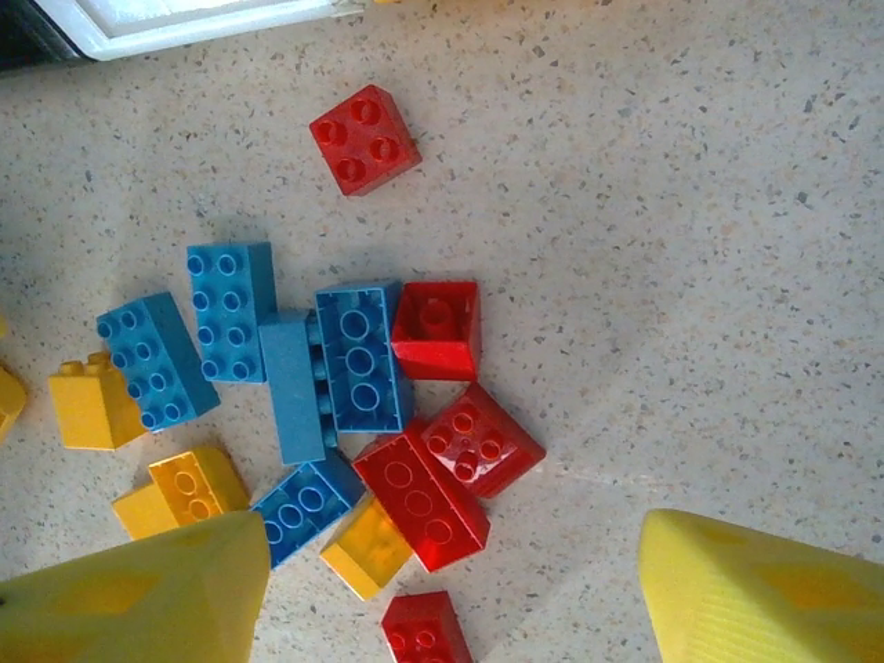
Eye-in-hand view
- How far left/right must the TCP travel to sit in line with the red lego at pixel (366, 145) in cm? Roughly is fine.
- left: 3 centimetres
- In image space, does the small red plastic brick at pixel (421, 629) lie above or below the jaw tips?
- below
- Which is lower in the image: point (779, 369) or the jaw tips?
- the jaw tips
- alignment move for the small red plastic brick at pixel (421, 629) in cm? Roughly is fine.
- left: 1 centimetre, down: 17 centimetres
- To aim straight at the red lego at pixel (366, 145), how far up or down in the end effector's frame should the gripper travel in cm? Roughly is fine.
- up: 5 centimetres
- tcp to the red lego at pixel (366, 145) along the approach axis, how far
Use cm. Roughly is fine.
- 15 centimetres
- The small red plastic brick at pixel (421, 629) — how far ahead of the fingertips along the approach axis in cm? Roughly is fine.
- 10 centimetres
